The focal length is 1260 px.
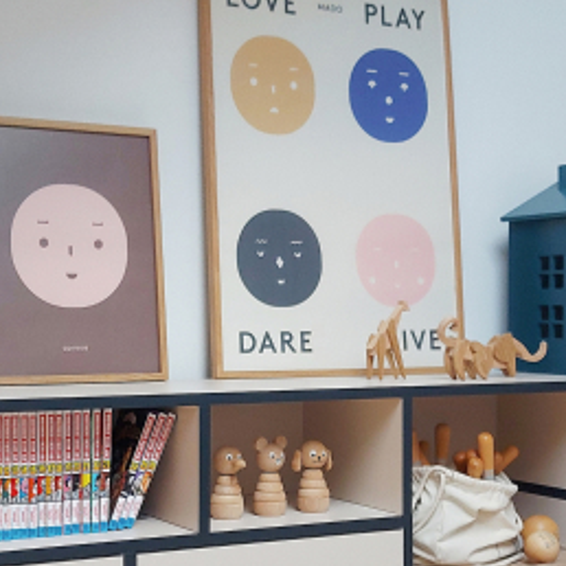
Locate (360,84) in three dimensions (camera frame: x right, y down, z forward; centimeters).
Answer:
(17, -42, 278)

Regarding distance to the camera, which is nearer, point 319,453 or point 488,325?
point 319,453

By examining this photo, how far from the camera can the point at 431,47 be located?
2.88 m

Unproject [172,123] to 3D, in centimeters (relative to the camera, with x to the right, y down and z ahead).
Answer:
(-22, -32, 259)

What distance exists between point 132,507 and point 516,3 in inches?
62.6

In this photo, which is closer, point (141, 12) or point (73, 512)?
point (73, 512)

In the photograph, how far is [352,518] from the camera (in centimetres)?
228

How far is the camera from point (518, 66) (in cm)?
304

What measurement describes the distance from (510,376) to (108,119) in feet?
3.24

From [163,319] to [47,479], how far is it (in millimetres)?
508

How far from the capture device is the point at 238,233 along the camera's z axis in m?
2.61

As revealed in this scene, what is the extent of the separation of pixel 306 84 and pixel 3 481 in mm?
1141

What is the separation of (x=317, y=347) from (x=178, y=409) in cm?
55

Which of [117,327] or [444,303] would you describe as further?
[444,303]

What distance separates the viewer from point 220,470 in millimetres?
2269

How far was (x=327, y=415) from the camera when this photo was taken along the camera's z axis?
2559mm

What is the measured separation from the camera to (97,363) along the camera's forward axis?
94.0 inches

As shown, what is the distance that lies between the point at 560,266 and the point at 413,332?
35 cm

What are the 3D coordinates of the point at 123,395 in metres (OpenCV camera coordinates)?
(-0.26, 0.19, 2.06)

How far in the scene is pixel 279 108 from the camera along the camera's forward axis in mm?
2683

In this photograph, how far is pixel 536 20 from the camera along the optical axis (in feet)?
10.1
